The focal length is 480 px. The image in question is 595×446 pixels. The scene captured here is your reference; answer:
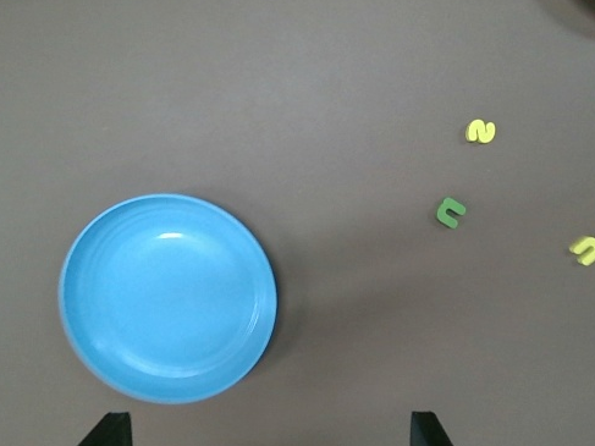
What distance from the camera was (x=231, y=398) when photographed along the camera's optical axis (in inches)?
18.31

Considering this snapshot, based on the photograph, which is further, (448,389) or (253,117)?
(448,389)

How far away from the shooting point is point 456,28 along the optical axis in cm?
42.9

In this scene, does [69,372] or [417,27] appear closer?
[417,27]

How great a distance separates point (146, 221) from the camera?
0.437m

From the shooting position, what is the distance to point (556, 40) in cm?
43.2

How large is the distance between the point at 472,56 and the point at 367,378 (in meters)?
0.320

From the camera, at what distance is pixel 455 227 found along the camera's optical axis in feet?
1.474

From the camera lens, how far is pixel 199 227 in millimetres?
439

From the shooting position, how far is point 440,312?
0.458 metres

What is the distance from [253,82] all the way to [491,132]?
0.222m

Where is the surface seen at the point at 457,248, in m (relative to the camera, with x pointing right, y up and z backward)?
(0.154, -0.025, -0.451)

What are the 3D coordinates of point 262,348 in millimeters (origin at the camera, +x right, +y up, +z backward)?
(-33, -117, -436)

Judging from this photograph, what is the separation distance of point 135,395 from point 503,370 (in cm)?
36.3

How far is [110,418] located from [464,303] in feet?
1.268

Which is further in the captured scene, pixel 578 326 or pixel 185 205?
pixel 578 326

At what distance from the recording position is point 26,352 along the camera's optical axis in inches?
17.98

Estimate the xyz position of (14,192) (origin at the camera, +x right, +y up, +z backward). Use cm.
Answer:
(-26.3, 2.8, -44.0)

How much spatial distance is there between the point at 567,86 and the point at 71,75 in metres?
0.452

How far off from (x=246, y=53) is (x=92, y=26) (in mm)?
137

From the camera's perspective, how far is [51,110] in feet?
1.418
